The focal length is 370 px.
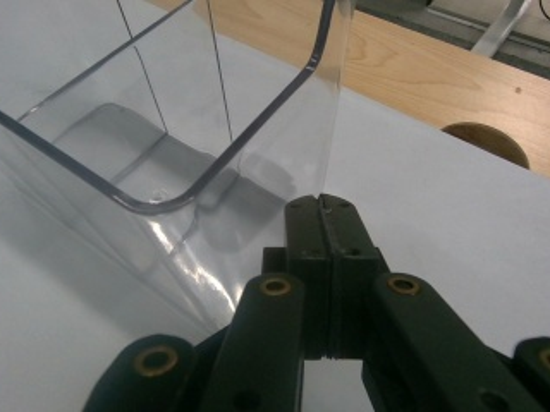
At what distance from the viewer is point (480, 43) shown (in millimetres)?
1147

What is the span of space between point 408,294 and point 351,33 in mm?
232

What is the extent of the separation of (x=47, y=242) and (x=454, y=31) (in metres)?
1.452

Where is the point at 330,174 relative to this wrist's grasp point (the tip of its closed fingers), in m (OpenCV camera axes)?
(0.013, -0.020, 0.052)

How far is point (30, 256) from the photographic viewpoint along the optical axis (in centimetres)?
14.7

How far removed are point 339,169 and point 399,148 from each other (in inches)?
1.22

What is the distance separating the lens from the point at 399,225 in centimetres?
15.0

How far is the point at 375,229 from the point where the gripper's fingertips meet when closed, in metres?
0.047

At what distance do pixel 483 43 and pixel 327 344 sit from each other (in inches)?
53.31

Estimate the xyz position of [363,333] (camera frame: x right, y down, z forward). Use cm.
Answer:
(1.8, 2.6, 7.6)

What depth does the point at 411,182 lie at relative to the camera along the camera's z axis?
161mm

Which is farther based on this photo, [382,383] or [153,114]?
[153,114]

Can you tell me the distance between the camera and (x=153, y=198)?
16.3 cm

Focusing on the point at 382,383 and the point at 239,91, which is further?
the point at 239,91

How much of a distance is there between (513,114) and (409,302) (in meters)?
0.194

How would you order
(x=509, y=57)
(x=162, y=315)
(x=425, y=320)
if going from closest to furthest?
(x=425, y=320) < (x=162, y=315) < (x=509, y=57)

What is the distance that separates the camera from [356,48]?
0.245 m

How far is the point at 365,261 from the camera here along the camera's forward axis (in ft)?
0.252

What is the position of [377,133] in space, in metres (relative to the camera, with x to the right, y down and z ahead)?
(0.049, -0.035, 0.176)

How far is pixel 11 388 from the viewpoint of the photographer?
0.122 m

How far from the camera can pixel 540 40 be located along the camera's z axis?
3.927ft

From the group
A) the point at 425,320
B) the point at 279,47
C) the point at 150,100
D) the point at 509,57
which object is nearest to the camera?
the point at 425,320

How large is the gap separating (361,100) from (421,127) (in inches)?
1.29

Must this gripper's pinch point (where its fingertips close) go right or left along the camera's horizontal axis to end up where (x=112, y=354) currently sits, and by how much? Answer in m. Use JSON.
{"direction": "left", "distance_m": 0.066}

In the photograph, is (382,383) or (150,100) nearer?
(382,383)

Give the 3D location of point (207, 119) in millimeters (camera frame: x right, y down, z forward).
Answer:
(-35, -44, 192)

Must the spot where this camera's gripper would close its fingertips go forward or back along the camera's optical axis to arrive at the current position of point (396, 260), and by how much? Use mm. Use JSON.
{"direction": "forward", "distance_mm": 30}
